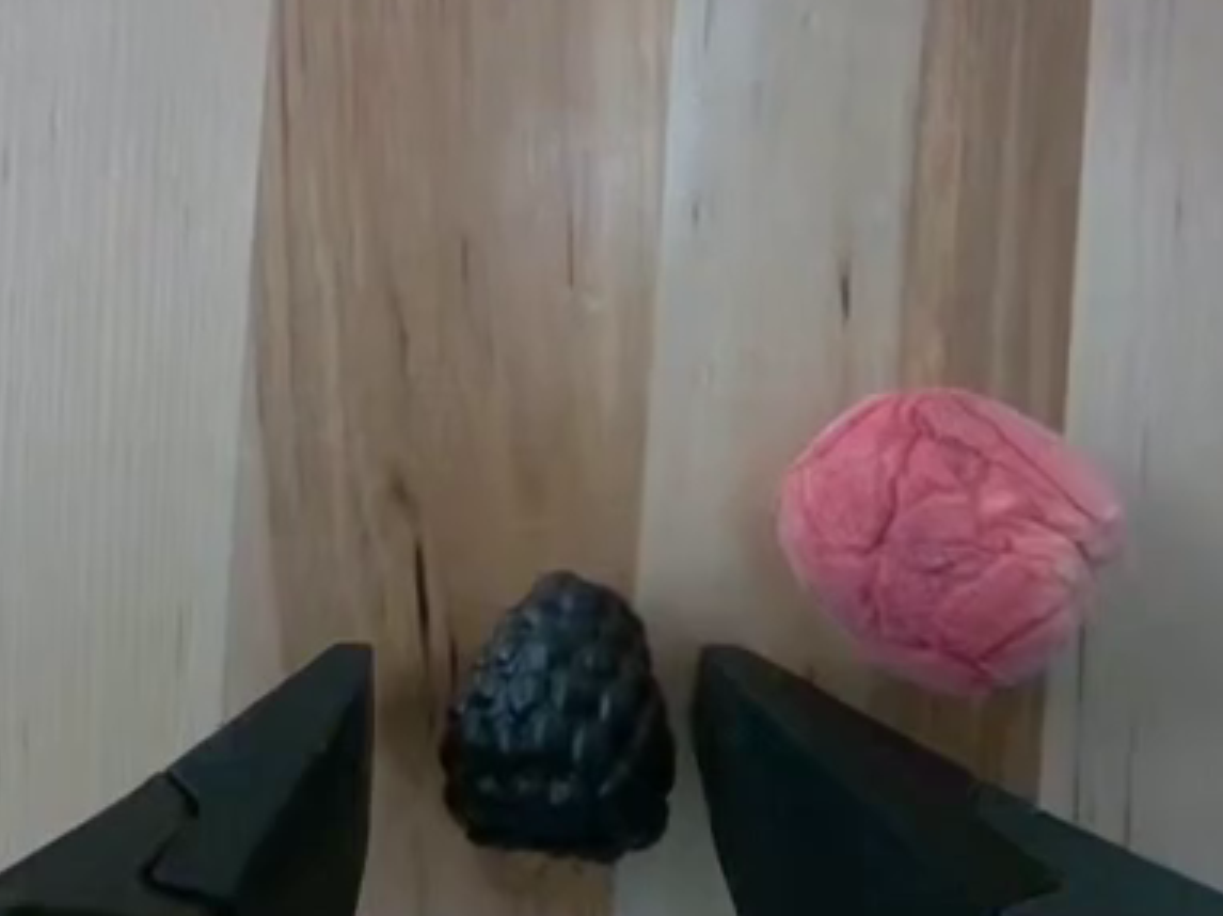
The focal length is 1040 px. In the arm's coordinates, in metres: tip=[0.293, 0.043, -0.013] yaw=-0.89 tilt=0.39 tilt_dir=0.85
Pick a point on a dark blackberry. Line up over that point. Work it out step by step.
Dark blackberry: pixel (558, 744)
Where the gripper would land: (558, 701)
Error right in the image ≈ 0.000 m
Error up in the image ≈ -0.001 m
Image right, in the arm's axes = (cos(yaw), sin(yaw)) = (cos(-0.89), sin(-0.89)) = (0.629, -0.777)
Image up, in the arm's axes = (-sin(yaw), cos(yaw)) = (0.777, 0.629)
Move = error right × image right + error up × image up = 0.000 × (0.629, -0.777) + (-0.001) × (0.777, 0.629) = (-0.001, -0.001) m
Target = tip + move = (0.293, 0.043) + (-0.001, -0.001) = (0.292, 0.042) m
Length of the move = √((-0.001)² + (-0.001)²) = 0.001 m
Already lined up (within 0.02 m)? 0.001 < 0.02, so yes
